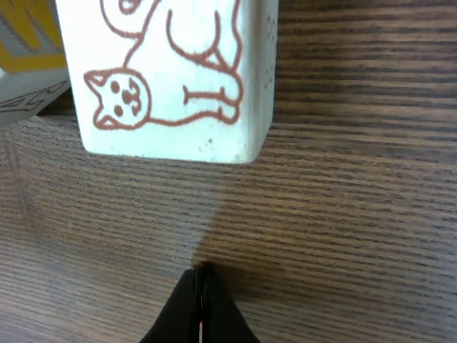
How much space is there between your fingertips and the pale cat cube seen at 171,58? around 7.2 centimeters
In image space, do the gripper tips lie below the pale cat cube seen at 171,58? yes
